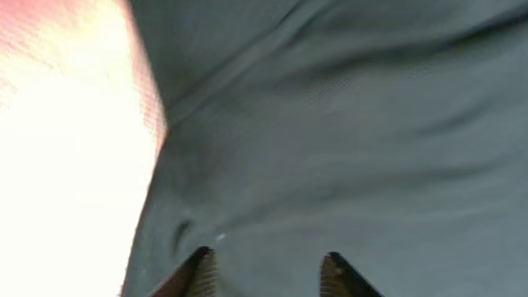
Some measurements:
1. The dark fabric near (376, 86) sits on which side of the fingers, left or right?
Right, as far as I can tell.
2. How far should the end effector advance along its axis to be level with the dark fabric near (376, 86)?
112 millimeters from the fingertips.
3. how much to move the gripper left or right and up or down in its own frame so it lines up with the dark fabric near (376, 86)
It's 60 millimeters to the right and 21 millimeters up.
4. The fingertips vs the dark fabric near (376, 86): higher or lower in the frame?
In the frame, the fingertips appear lower than the dark fabric near (376, 86).
